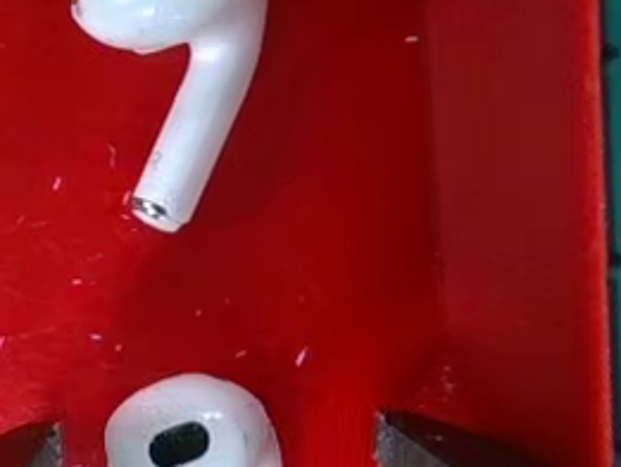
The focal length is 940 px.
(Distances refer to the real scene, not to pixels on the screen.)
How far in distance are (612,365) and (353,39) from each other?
0.043 metres

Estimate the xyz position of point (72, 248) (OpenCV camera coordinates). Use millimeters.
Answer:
(-26, 2, 100)

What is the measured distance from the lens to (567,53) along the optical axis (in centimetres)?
8.5

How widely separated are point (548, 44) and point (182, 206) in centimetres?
3.9

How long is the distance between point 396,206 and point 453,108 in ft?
0.040

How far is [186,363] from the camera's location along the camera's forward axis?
10.6 centimetres

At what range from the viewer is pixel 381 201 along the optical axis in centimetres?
10.9

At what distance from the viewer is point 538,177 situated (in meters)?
0.092

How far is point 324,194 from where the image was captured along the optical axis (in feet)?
0.352

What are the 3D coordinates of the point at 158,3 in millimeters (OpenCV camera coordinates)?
(-15, -22, 93)

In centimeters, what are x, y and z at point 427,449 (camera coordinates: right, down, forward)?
(1.0, 1.9, 8.5)

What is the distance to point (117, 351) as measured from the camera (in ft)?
0.335

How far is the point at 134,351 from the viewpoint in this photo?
10.3cm

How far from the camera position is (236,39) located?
0.098 m

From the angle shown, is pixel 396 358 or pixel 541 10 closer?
pixel 541 10

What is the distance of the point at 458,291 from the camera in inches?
4.26

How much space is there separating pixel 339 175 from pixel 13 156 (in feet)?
0.117

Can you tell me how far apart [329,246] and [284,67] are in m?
0.020
